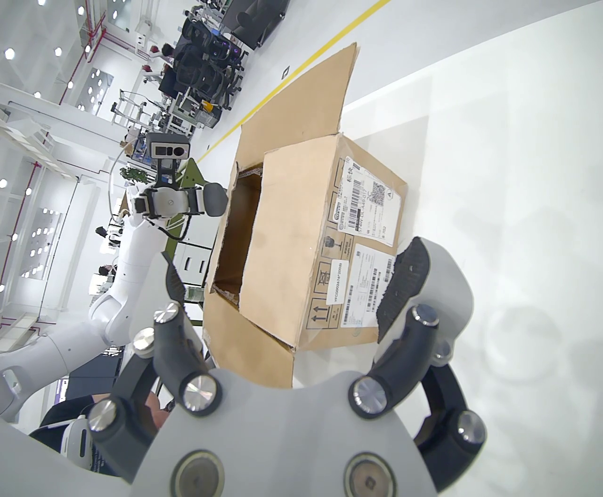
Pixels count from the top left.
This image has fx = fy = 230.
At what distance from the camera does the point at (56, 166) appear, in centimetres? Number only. 485.4
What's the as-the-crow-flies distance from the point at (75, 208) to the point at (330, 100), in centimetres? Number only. 706.6
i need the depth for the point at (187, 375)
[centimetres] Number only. 6.2
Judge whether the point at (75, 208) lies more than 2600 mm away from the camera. yes
